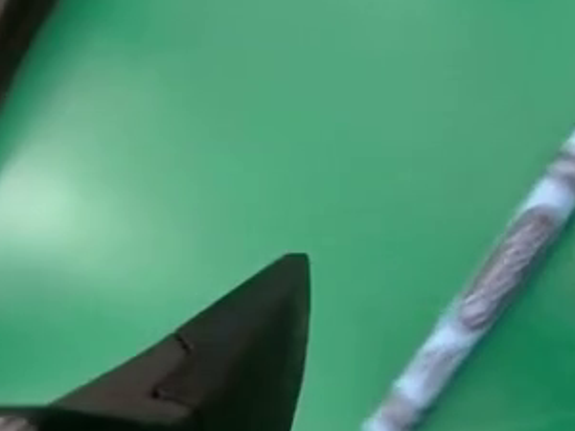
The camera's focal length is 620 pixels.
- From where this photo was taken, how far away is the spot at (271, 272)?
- 10.0 cm
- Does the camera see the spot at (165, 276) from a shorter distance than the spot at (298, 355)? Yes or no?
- no
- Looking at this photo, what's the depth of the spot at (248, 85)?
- 18.4 cm
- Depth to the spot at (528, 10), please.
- 12.8 cm
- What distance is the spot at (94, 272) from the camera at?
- 22.0 cm
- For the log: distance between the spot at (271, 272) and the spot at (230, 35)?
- 11.3 cm
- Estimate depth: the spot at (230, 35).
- 19.2 cm
